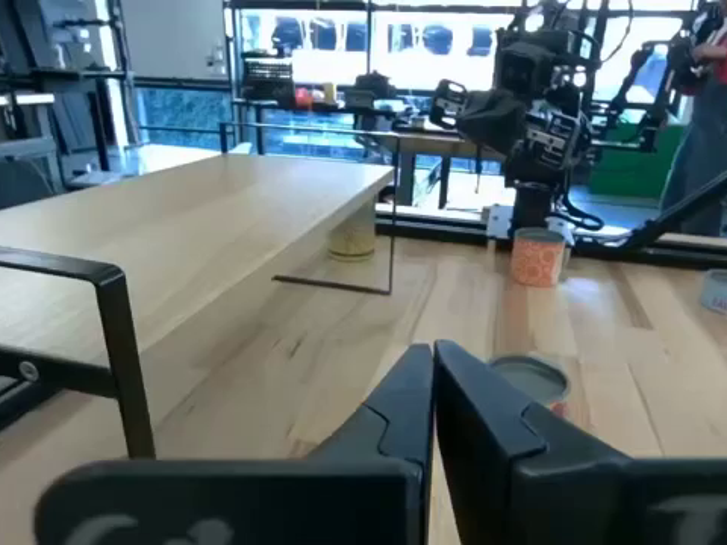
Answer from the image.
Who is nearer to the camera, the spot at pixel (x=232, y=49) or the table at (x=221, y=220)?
The table at (x=221, y=220).

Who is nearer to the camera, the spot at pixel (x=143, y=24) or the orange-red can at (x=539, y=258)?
The orange-red can at (x=539, y=258).

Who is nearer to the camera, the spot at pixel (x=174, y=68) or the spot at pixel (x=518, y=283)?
The spot at pixel (x=518, y=283).

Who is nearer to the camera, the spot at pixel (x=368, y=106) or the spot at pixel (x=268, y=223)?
The spot at pixel (x=268, y=223).

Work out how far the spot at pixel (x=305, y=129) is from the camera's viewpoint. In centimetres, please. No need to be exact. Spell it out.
Three hundred seventy-one centimetres.

